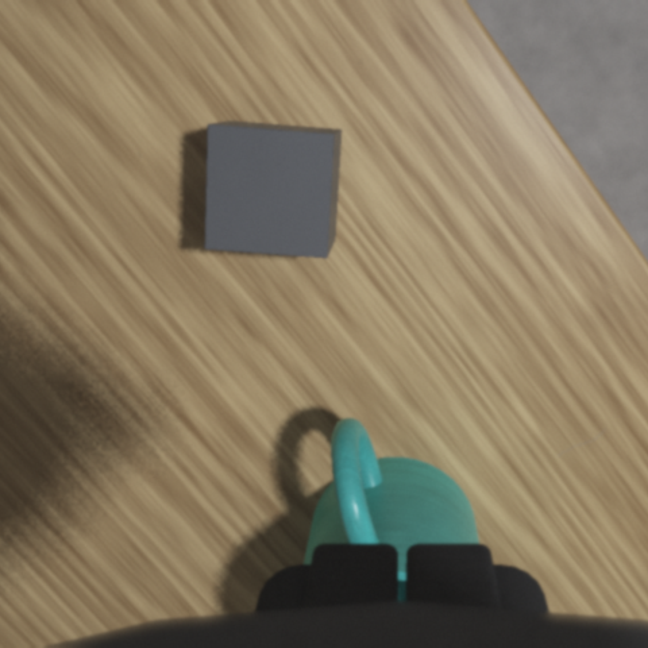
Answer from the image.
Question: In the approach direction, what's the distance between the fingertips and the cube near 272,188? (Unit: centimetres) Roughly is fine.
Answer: 24 centimetres

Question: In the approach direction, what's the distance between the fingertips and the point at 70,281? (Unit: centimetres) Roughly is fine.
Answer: 28 centimetres

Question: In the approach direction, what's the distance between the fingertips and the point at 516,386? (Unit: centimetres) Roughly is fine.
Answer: 28 centimetres

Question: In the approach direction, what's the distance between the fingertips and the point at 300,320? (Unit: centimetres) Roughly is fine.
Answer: 28 centimetres

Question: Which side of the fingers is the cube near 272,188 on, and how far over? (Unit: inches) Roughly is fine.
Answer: left 2 inches

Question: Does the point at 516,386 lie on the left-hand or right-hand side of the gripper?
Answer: right

